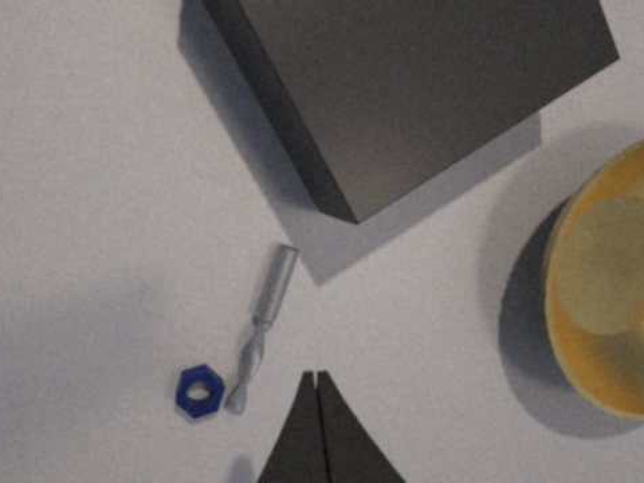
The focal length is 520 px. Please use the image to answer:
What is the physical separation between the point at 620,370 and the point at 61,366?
273mm

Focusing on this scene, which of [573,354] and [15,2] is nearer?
[15,2]

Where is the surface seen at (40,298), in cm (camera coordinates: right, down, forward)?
(-11.7, 2.4, 20.9)

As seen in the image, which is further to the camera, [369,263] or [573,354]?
[573,354]

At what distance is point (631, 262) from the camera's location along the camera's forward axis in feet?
0.948

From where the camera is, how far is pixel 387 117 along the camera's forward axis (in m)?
0.189

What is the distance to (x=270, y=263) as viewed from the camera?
0.235 m

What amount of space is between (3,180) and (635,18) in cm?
30.2

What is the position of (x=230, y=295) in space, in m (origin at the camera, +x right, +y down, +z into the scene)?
(-0.041, 0.024, 0.232)

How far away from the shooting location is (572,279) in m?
0.280

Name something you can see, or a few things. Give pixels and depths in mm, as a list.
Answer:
- box [403,82]: 189 mm
- nut [204,403]: 231 mm
- bowl [636,279]: 292 mm

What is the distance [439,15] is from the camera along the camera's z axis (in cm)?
18.9

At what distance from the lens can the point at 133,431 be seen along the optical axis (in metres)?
0.228

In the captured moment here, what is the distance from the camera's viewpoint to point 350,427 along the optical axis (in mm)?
121

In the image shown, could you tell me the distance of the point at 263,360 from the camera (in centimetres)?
24.1

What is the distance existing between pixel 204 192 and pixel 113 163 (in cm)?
3.9

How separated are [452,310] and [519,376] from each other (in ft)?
0.185
